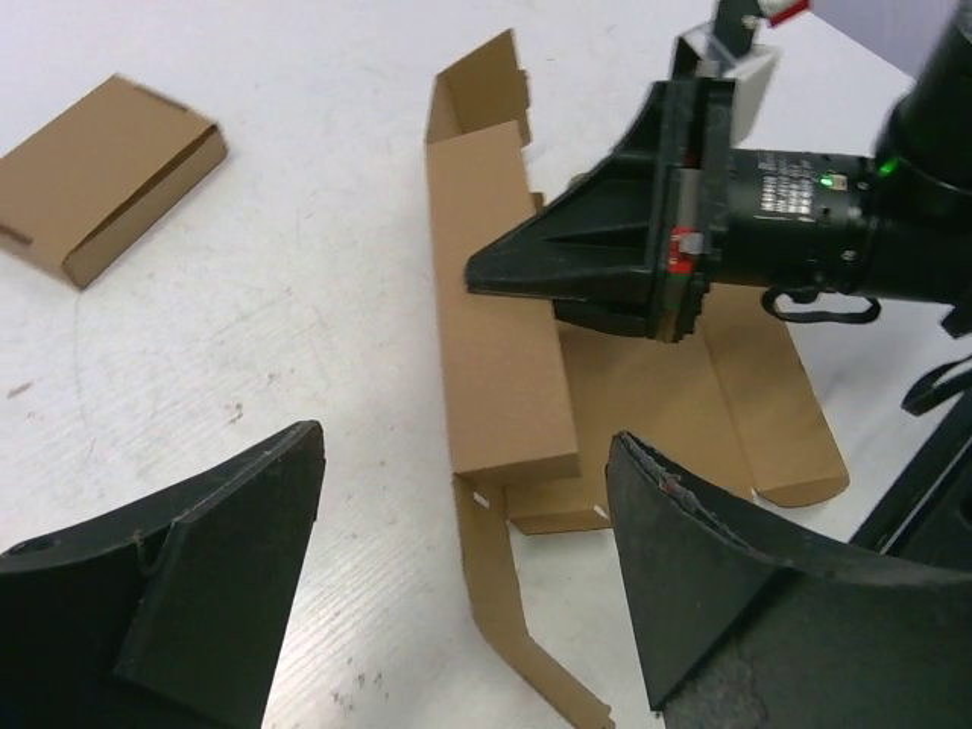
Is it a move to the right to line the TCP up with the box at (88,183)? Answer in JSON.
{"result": false}
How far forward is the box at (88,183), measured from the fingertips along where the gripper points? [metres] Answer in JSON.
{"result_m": 0.215}
